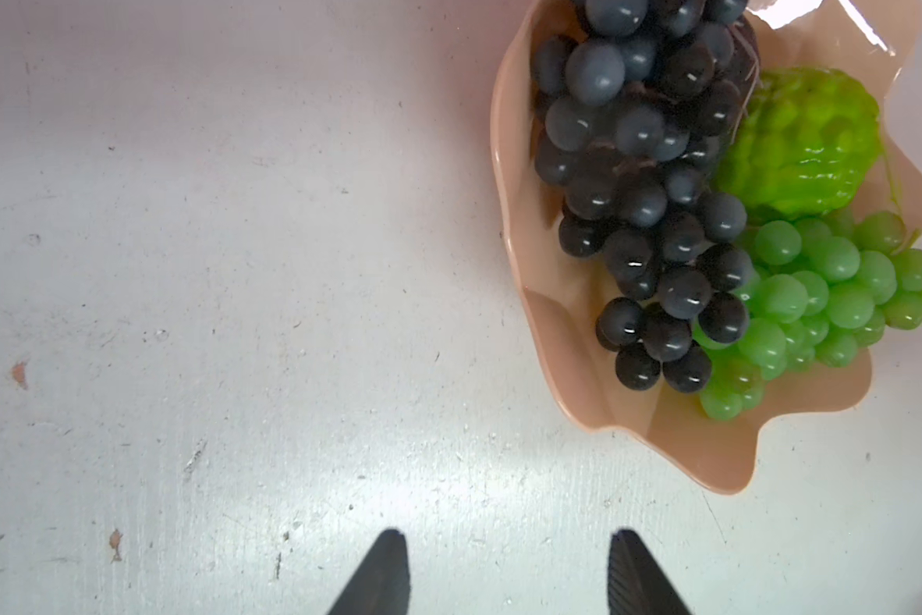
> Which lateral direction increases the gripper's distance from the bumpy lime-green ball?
Left
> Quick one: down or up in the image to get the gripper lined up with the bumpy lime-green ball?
Up
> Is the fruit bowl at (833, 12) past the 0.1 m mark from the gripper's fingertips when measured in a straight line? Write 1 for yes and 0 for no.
1
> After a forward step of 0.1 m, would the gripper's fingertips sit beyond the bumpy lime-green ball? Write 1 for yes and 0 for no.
0
